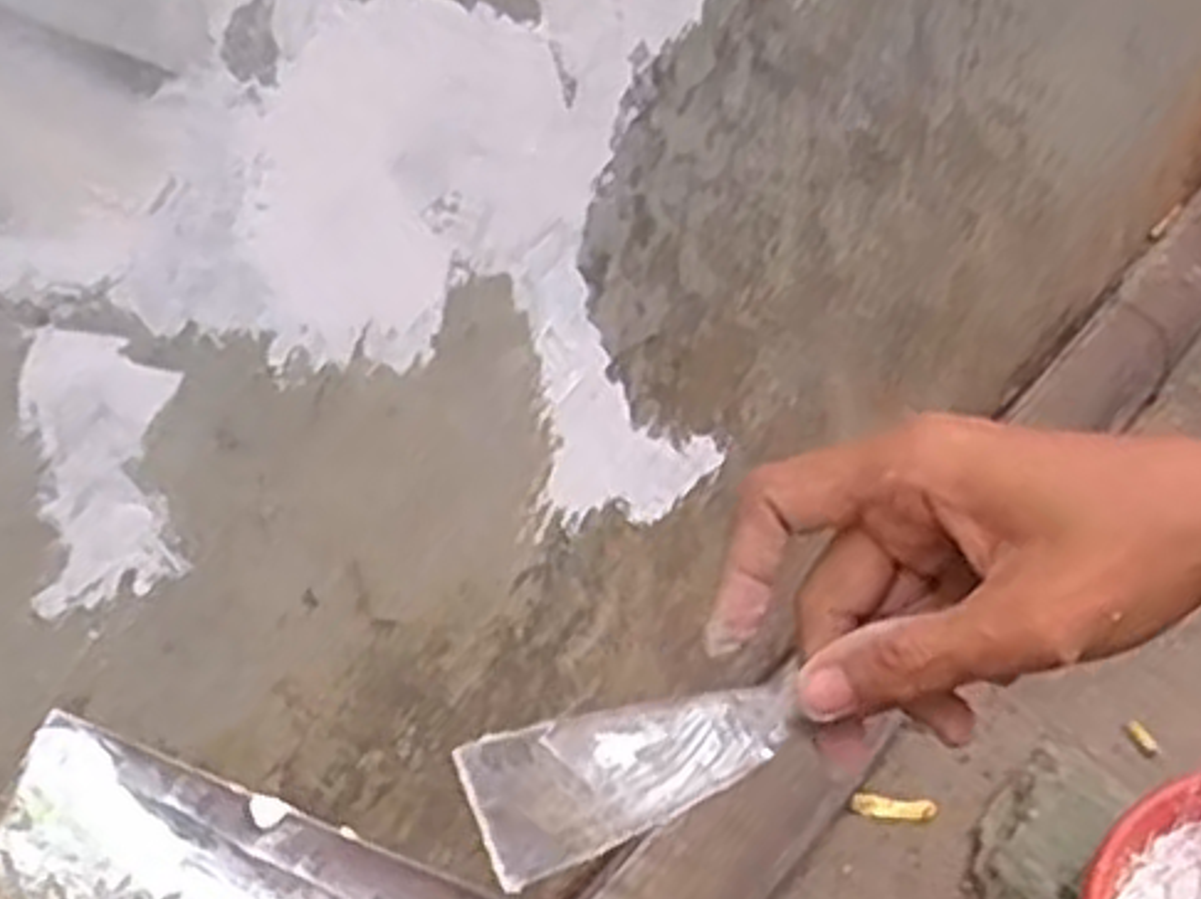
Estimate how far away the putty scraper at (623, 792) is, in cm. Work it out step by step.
Edge pixels: (476, 826), (797, 709)
Physical span: about 8.3 cm
Apparent span = sqrt((797 - 476)^2 + (826 - 709)^2) = 342 px
Focal length: about 1440 px
Depth = focal length * physical span / apparent span = 1440 * 8.3 / 342 = 34.9 cm
